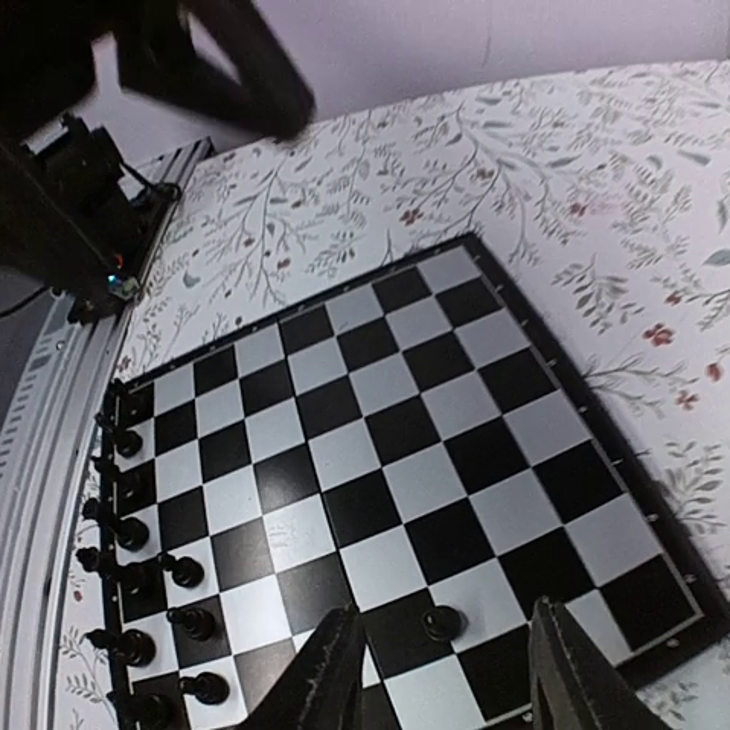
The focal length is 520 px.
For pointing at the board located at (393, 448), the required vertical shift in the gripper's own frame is down.
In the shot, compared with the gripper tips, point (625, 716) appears lower.
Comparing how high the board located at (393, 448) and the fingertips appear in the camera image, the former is higher.
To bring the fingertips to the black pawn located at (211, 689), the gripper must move 10.0 centimeters to the left, 11.9 centimeters down and 4.1 centimeters forward.
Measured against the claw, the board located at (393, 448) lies left.
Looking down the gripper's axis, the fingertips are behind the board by 14.5 centimeters.
